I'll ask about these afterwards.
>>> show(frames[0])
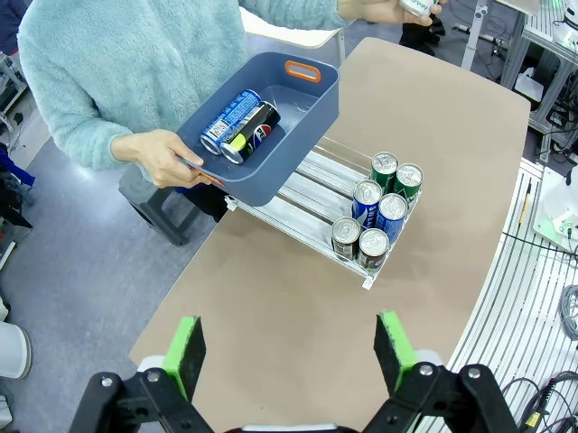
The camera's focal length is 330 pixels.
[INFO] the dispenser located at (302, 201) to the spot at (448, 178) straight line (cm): 35.7
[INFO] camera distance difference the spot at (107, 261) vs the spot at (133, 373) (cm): 31.3
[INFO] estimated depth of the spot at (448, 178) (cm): 71.3
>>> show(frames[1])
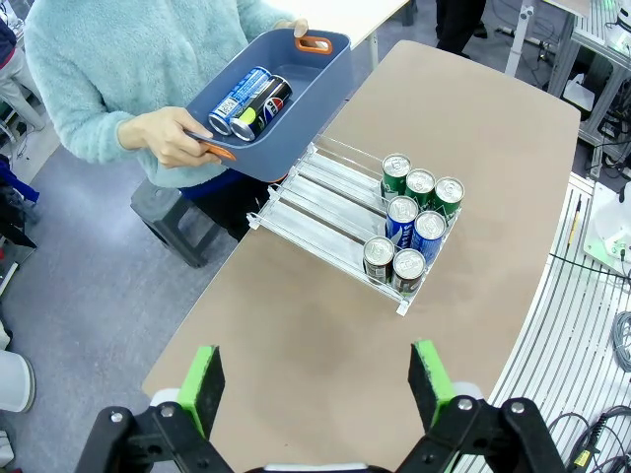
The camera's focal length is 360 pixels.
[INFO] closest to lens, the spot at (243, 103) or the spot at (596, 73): spot at (243, 103)
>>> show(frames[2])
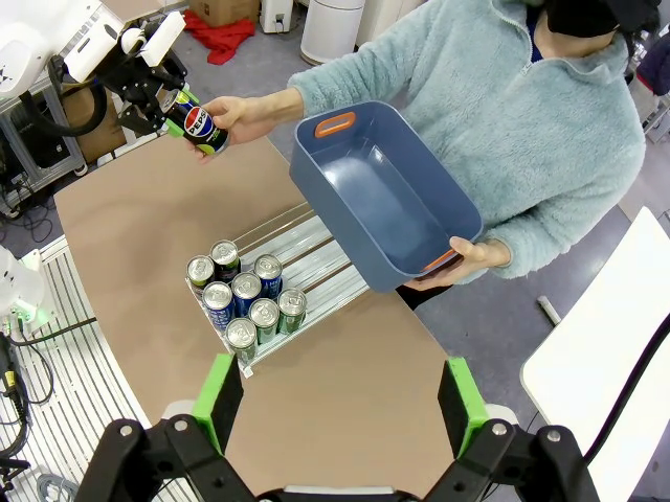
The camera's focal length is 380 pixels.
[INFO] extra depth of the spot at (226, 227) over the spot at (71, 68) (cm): 53.3
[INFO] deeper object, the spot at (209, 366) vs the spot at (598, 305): spot at (598, 305)
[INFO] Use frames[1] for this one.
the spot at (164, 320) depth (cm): 168.3
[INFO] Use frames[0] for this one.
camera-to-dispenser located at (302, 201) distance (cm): 74.0
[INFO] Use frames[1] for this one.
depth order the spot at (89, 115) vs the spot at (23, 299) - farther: spot at (23, 299)
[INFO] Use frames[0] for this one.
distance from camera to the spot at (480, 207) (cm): 67.0
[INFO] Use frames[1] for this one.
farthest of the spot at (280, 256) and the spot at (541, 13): spot at (541, 13)
